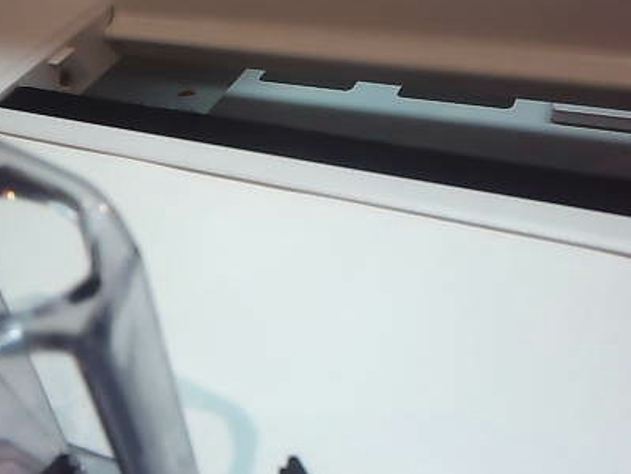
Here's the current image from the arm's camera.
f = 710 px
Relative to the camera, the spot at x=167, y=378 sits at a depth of 17.3 cm.
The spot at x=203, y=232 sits 21.1 cm from the camera.
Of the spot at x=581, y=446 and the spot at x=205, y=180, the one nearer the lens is the spot at x=581, y=446.
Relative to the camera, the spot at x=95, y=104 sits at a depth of 27.4 cm.
